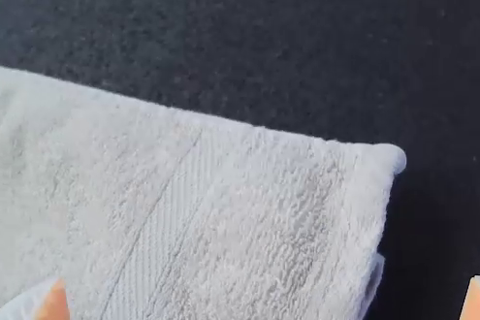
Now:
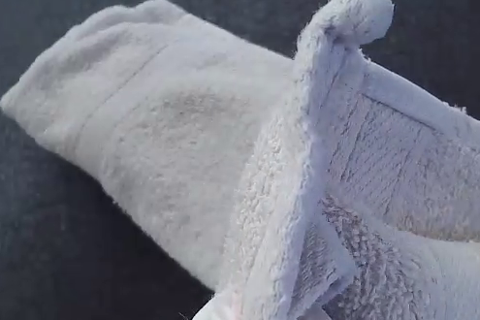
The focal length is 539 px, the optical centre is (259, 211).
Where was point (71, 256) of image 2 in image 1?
out of view
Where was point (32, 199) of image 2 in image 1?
out of view
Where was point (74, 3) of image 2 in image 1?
out of view
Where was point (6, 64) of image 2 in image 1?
out of view
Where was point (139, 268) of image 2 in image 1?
out of view
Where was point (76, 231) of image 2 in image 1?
out of view
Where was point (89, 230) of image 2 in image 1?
out of view
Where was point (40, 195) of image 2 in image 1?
out of view
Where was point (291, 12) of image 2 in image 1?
out of view
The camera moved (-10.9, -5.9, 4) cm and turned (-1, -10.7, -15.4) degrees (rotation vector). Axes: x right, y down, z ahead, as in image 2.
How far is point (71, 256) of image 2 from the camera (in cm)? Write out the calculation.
In image 1: out of view, so can't triangulate
Depth by eye ~ 27.0 cm
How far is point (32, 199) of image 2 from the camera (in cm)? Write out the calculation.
In image 1: out of view, so can't triangulate
Depth by eye ~ 29.6 cm
